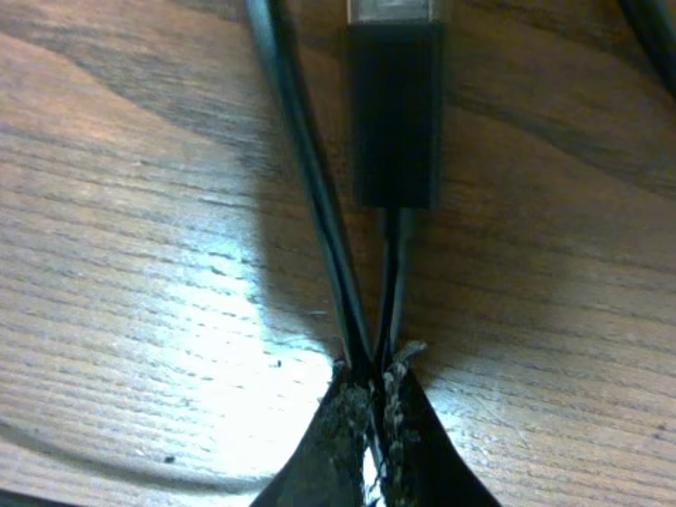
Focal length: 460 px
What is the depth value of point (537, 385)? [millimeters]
about 92 millimeters
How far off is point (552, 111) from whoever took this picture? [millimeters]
about 72 millimeters
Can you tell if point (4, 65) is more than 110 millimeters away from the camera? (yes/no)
no
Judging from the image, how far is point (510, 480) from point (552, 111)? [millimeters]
about 82 millimeters
